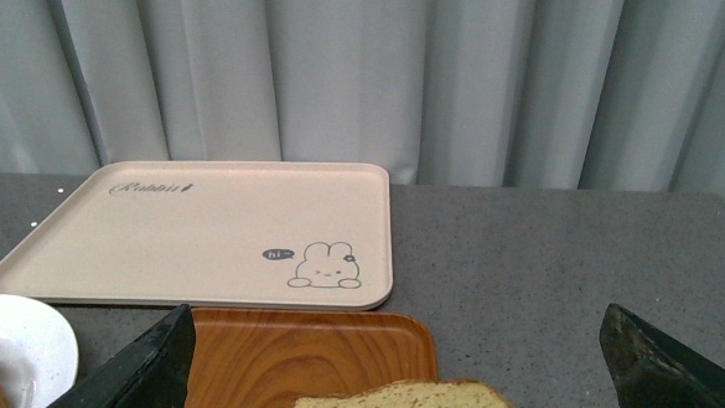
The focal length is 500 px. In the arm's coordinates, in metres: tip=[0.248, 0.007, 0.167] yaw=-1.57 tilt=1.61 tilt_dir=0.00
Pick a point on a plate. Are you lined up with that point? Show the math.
Plate: at (29, 341)
Spot straight below the gripper: below the image
Gap right in the image ≈ -0.262 m
Gap up in the image ≈ 0.208 m
Image right, in the arm's axes = (cos(yaw), sin(yaw)) = (cos(-1.57), sin(-1.57)) = (0.001, -1.000)
Image up, in the arm's axes = (-sin(yaw), cos(yaw)) = (1.000, 0.001)
Move = gap right * image right + gap up * image up = -0.262 * (0.001, -1.000) + 0.208 * (1.000, 0.001) = (0.208, 0.262) m
New position = tip + move = (0.248, 0.007) + (0.208, 0.262) = (0.456, 0.269) m
Distance to move = sqrt(0.208^2 + 0.262^2) = 0.335 m
Lined up (within 0.02 m)? 0.335 >= 0.02, so no
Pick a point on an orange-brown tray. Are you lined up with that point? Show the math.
Orange-brown tray: at (260, 360)
Spot straight below the gripper: below the image
Gap right in the image ≈ -0.083 m
Gap up in the image ≈ 0.208 m
Image right, in the arm's axes = (cos(yaw), sin(yaw)) = (cos(-1.57), sin(-1.57)) = (0.001, -1.000)
Image up, in the arm's axes = (-sin(yaw), cos(yaw)) = (1.000, 0.001)
Move = gap right * image right + gap up * image up = -0.083 * (0.001, -1.000) + 0.208 * (1.000, 0.001) = (0.208, 0.083) m
New position = tip + move = (0.248, 0.007) + (0.208, 0.083) = (0.456, 0.090) m
Distance to move = sqrt(0.208^2 + 0.083^2) = 0.224 m
Lined up (within 0.02 m)? 0.224 >= 0.02, so no
